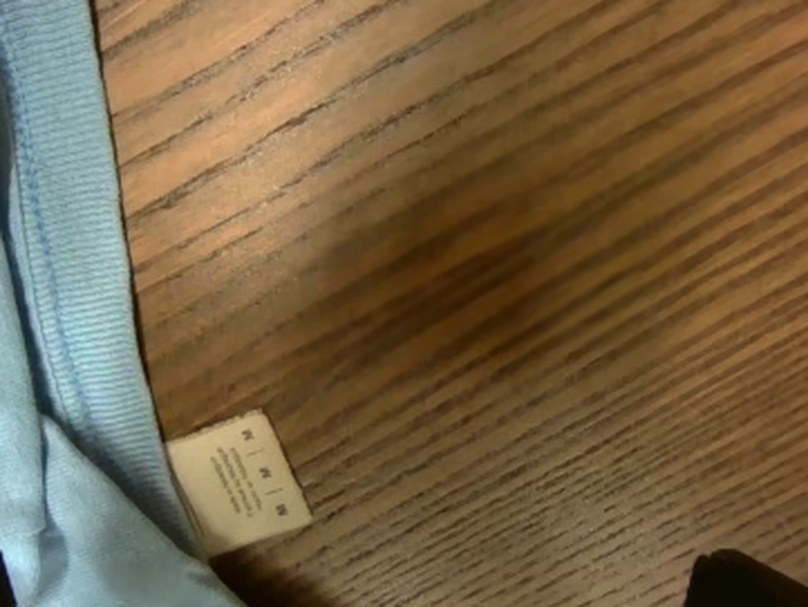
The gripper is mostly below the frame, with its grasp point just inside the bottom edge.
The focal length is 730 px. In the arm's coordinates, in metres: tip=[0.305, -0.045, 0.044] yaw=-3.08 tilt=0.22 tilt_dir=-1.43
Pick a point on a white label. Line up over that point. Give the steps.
White label: pixel (242, 491)
Going straight down, the gripper lands at: (352, 438)
Error right in the picture ≈ -0.023 m
Error up in the picture ≈ -0.012 m
Picture right, in the arm's axes = (cos(yaw), sin(yaw)) = (cos(-3.08), sin(-3.08)) = (-0.998, -0.062)
Picture up, in the arm's axes = (-sin(yaw), cos(yaw)) = (0.062, -0.998)
Move = error right × picture right + error up × picture up = -0.023 × (-0.998, -0.062) + (-0.012) × (0.062, -0.998) = (0.022, 0.013) m
Target = tip + move = (0.305, -0.045) + (0.022, 0.013) = (0.327, -0.032) m
Length of the move = √(0.022² + 0.013²) = 0.026 m
Lined up before the move (within 0.02 m)? 0.026 ≥ 0.02, so no
